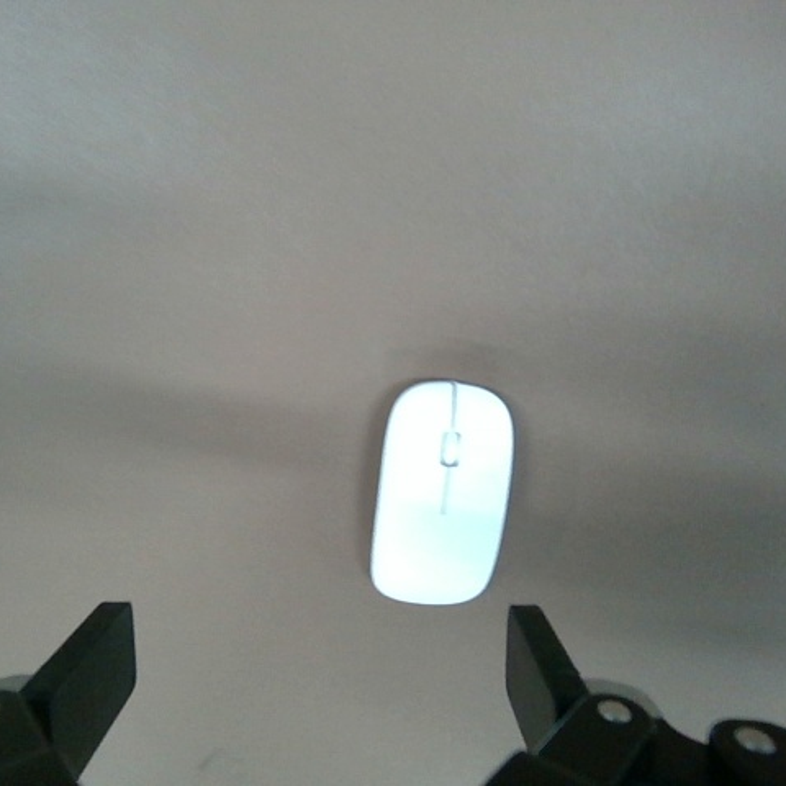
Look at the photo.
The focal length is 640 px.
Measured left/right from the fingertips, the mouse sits 4.7 cm to the right.
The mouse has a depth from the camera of 27.9 cm.
